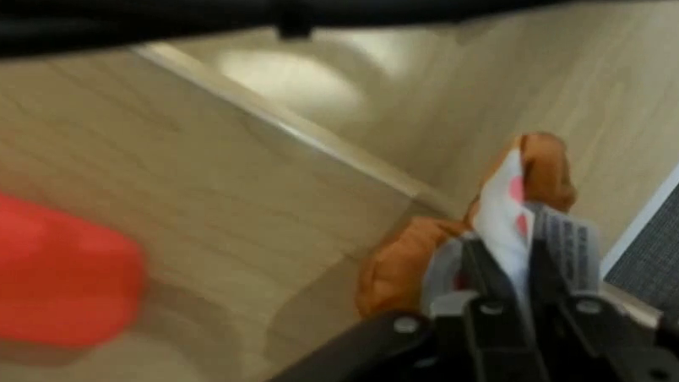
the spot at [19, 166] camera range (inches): 6.6
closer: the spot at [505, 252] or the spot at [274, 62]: spot at [505, 252]
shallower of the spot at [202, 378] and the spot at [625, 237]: spot at [202, 378]
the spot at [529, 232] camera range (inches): 5.9
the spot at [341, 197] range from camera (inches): 7.5
